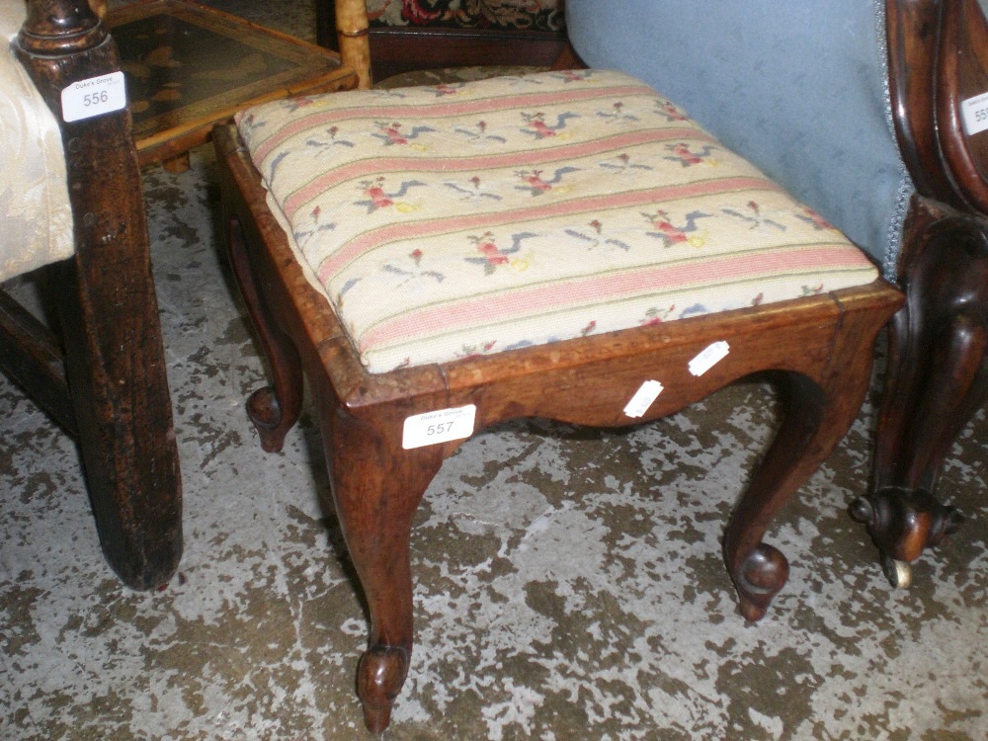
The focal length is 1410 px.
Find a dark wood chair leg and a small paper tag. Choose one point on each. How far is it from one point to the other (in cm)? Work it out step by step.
Dark wood chair leg: pixel (378, 539), depth ≈ 98.3 cm
Small paper tag: pixel (439, 427), depth ≈ 93.1 cm
Difference across the image ≈ 9.2 cm
Depth difference = 98.3 − 93.1 = 5.2 cm
Straight-line distance = √(difference across the image² + depth difference²) = √(9.2² + 5.2²) = 10.6 cm
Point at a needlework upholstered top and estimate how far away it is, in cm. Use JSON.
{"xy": [529, 213], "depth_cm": 102.1}
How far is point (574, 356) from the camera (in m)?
0.945
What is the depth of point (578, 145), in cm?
112.3
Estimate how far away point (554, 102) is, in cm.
118.3
